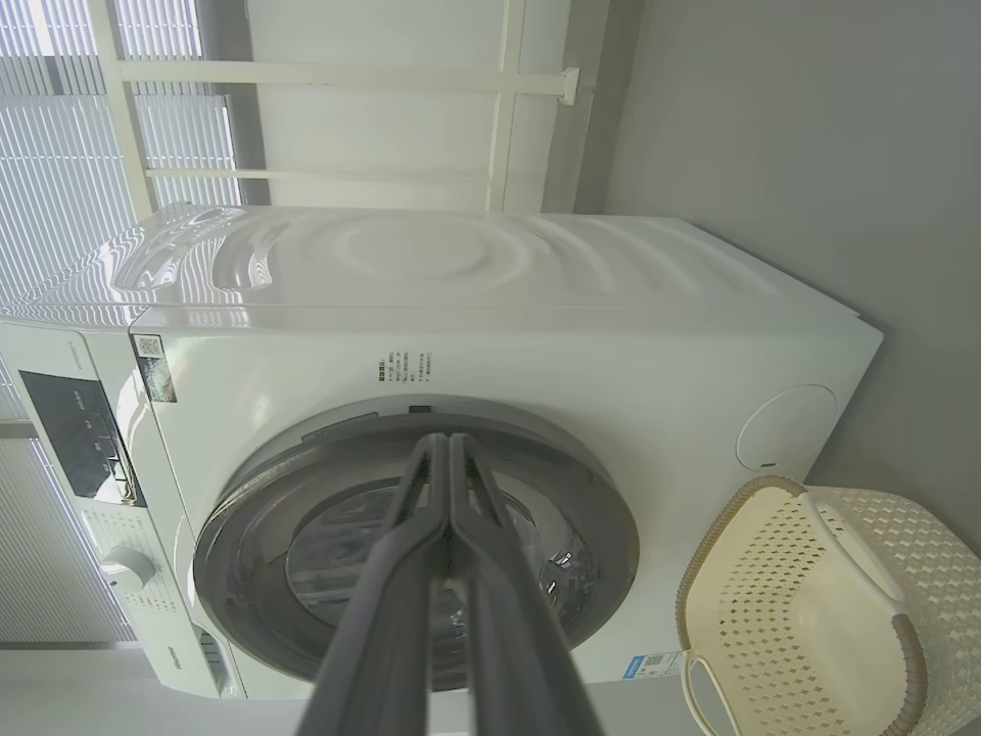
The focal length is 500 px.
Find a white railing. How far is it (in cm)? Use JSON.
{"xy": [501, 80], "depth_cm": 101.9}
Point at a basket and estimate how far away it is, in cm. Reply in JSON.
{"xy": [855, 630], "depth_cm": 47.7}
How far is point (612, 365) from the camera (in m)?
0.434
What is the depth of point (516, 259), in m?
0.571
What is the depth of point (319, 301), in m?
0.463
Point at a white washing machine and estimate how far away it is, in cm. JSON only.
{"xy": [269, 338], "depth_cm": 41.6}
